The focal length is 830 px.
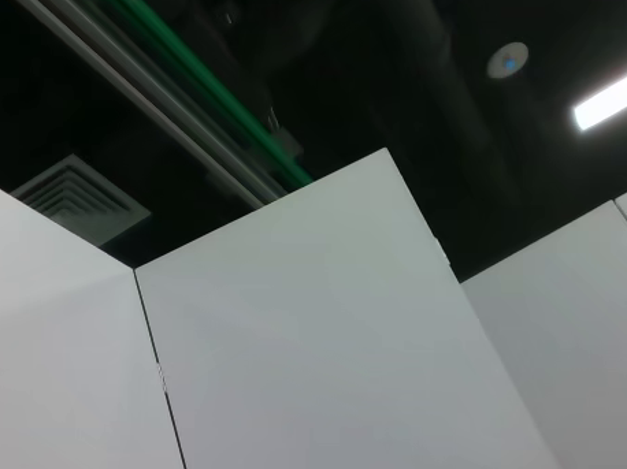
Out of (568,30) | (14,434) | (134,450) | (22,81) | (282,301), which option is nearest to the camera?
(14,434)

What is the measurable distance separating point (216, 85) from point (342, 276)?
175.1cm

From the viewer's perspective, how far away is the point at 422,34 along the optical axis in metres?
3.223

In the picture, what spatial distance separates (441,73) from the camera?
11.532ft

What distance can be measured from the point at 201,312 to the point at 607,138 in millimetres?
4367

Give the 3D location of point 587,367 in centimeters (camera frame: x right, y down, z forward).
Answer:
(49.0, 23.8, 153.1)

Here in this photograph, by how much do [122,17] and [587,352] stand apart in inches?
61.83

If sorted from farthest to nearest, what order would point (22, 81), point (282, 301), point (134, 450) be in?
point (22, 81) → point (282, 301) → point (134, 450)

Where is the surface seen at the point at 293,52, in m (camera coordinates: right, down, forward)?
(-0.073, -0.671, 3.071)

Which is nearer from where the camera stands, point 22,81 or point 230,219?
point 22,81

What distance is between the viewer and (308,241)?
1.115 meters

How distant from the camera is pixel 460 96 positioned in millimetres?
4032

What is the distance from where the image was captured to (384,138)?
4.125m

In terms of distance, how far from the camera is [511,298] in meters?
1.648

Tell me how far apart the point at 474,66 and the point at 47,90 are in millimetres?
2203

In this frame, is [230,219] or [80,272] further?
[230,219]

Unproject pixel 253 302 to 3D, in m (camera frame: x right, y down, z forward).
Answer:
(-0.079, 0.091, 1.097)

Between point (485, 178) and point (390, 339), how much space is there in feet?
12.730

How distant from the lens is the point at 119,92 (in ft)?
8.194

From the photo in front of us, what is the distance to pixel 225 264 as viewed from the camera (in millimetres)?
1134

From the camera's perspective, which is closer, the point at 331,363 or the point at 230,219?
the point at 331,363

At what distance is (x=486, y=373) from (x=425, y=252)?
175 mm

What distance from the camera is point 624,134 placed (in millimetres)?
4999
